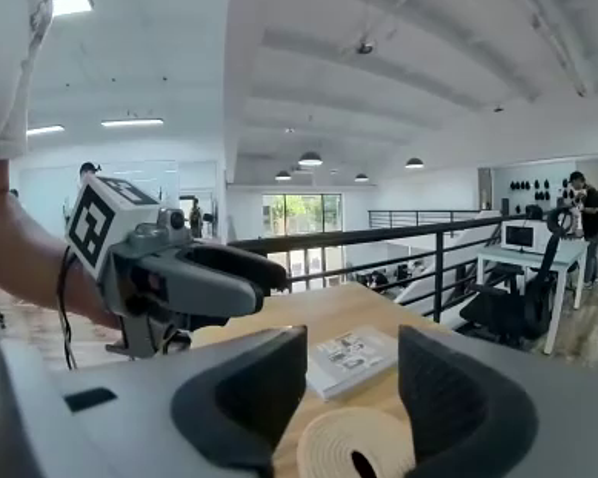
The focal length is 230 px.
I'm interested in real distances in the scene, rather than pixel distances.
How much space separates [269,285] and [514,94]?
6256 mm

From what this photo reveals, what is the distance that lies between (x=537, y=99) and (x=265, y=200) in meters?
7.722

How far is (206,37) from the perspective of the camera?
2563 millimetres

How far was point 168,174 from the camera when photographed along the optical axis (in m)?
4.954

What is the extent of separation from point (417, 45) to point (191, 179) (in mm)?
5345

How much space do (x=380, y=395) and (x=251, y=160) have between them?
730.8cm

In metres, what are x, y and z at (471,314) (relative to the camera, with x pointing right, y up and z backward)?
(1.111, -0.537, -1.247)

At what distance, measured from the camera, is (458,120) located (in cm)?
475.3

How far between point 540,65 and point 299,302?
508.3 centimetres

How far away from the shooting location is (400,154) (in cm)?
647.3

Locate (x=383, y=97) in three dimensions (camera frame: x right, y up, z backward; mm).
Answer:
(1775, 3155, -4339)

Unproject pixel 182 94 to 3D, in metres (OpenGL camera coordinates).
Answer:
(-2.483, 2.803, -4.092)

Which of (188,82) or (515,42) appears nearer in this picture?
(515,42)

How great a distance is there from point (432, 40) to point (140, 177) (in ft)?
20.431

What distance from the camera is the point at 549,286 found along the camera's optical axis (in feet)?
2.897

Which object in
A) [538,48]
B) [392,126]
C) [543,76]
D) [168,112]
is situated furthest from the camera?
[392,126]

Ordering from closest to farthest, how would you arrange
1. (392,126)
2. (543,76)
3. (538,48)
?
(538,48), (543,76), (392,126)

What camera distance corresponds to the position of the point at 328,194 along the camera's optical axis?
23.744 ft

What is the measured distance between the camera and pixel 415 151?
5.997 m

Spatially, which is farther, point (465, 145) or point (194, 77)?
point (465, 145)

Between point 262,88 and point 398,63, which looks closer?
point 398,63

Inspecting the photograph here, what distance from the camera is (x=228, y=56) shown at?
121.4 centimetres

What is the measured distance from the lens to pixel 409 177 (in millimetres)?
6359
